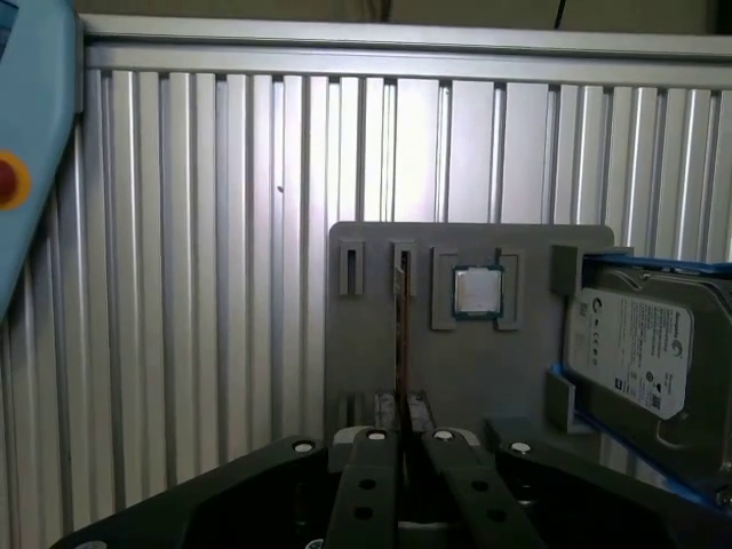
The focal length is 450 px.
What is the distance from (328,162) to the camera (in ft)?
1.059

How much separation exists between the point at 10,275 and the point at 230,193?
6.03 inches

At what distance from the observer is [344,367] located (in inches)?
12.95

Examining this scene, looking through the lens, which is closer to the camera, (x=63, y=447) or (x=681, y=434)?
(x=681, y=434)

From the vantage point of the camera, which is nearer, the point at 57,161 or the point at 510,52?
the point at 57,161

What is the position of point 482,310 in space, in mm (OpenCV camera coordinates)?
(81, 21, 317)

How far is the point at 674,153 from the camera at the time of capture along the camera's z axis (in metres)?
0.329

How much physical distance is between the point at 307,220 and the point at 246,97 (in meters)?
0.096

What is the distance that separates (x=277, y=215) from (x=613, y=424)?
257 millimetres

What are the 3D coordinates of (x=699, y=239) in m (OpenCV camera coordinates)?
(0.249, -0.030, 0.335)

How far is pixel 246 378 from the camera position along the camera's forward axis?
33.6 cm

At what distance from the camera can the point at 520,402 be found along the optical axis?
1.100ft

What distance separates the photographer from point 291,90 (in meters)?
0.317

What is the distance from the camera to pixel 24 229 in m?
0.293

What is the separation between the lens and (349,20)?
0.319m

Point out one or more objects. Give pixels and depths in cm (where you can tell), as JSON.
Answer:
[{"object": "square silver processor", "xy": [477, 292], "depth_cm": 31.5}, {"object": "grey holder", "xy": [366, 344], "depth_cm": 32.8}, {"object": "ram", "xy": [403, 326]}, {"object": "ribbed aluminium table", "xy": [207, 287], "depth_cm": 32.9}, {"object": "hard drive", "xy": [635, 349], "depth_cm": 24.8}]

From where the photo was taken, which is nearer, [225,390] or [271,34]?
[271,34]
